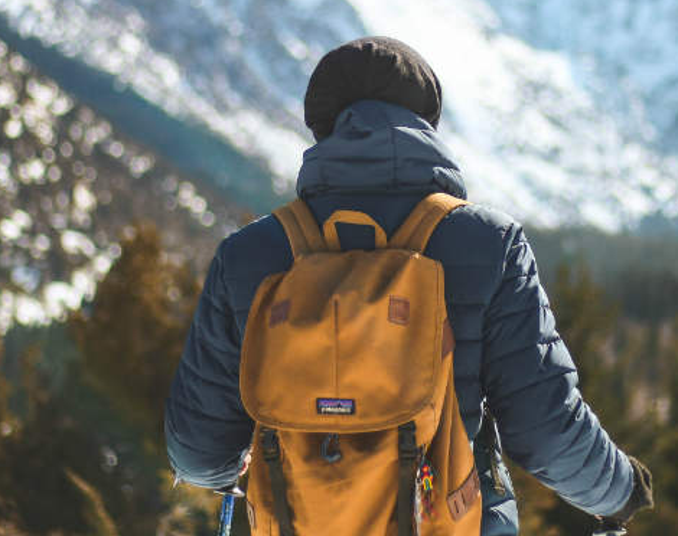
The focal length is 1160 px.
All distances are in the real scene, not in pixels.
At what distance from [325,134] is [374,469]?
1.02 metres

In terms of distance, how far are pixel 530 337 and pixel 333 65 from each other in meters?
0.96

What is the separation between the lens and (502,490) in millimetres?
3409

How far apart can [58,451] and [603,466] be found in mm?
23323

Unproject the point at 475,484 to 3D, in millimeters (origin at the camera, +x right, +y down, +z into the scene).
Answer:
(375, 591, 3238)

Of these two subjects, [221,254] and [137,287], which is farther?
[137,287]

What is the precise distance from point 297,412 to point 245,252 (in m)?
0.50

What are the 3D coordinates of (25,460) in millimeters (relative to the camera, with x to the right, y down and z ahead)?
(-6587, 4017, 25308)

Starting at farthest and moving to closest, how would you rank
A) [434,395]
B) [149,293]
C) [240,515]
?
[149,293] → [240,515] → [434,395]

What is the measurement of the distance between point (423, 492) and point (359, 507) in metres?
0.17

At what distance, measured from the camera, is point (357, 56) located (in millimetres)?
3318

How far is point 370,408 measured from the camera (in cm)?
303

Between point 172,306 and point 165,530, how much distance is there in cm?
1459

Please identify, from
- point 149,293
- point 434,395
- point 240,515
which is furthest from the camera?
point 149,293

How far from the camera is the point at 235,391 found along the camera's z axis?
11.7 ft

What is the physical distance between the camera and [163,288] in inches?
995

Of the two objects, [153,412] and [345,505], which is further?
[153,412]

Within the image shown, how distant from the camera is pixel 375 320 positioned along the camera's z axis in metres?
3.02

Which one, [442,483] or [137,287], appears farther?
[137,287]

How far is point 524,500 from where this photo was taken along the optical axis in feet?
44.1

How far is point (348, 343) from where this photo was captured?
9.96 feet

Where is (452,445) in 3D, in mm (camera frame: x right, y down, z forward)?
(305, 475, 3166)

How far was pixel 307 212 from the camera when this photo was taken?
3300 mm
